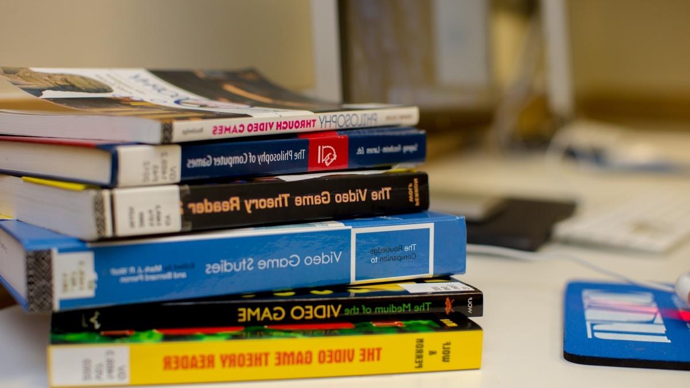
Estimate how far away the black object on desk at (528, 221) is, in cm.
82.7
